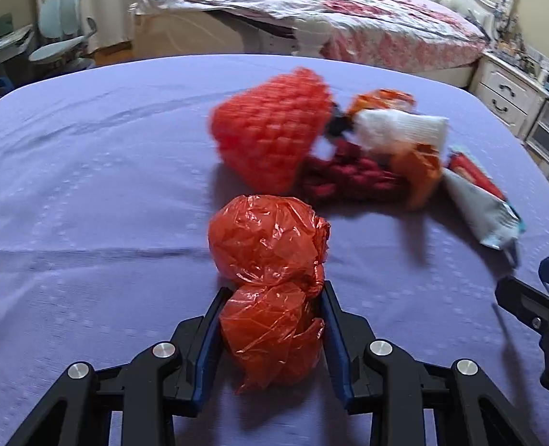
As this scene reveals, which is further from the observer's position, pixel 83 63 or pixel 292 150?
pixel 83 63

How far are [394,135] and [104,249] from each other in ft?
0.595

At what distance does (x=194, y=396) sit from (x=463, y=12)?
2601 millimetres

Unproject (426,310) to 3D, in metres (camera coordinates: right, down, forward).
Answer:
(0.076, 0.044, 0.128)

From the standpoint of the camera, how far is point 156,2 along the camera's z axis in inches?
45.54

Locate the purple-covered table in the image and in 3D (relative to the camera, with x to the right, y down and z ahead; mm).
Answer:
(54, 210), at (-139, -7, 149)

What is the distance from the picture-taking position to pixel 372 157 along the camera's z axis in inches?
6.85

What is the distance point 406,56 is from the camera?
92.1 centimetres

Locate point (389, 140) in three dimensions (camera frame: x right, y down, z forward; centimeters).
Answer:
(7.2, -5.1, 17.0)

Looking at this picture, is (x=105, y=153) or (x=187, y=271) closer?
(x=187, y=271)

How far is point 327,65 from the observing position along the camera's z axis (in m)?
0.324

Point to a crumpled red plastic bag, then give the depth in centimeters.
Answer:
[270,263], 9.8 centimeters

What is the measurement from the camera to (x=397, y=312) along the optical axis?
0.127 metres

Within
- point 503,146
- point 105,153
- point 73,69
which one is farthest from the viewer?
point 73,69

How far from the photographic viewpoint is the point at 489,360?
4.26 inches

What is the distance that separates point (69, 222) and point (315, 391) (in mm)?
159

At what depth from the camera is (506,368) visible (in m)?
0.104

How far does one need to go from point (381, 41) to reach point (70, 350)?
3.453 feet

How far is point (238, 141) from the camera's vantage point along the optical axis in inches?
5.24
